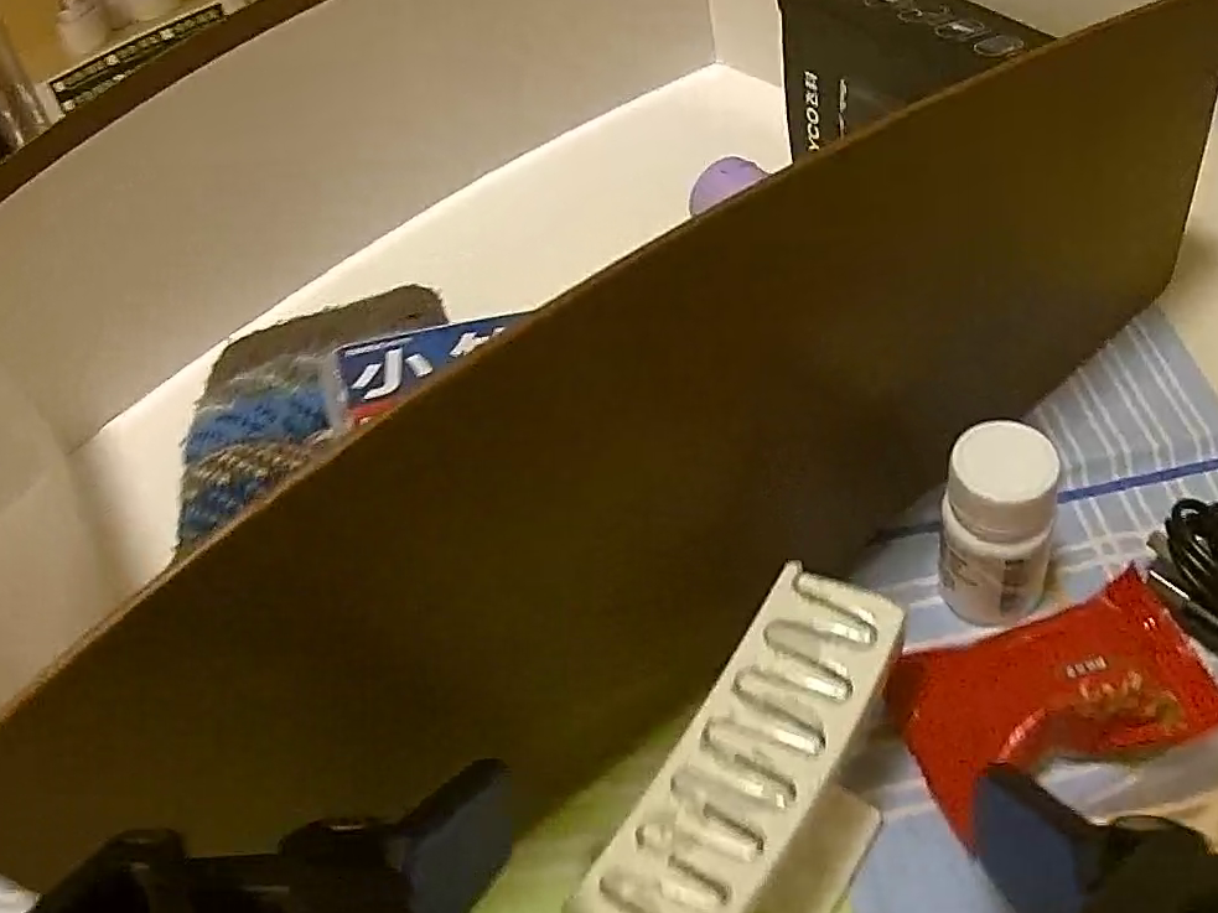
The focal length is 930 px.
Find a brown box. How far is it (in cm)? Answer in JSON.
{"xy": [532, 563], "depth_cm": 14.7}
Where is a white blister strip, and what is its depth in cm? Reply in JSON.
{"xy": [718, 830], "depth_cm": 15.7}
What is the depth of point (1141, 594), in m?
0.206
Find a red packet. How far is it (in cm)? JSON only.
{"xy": [1095, 680], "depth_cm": 18.0}
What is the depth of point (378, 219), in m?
0.335
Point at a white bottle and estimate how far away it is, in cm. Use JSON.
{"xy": [1000, 501], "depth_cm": 19.2}
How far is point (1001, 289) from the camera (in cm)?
20.2
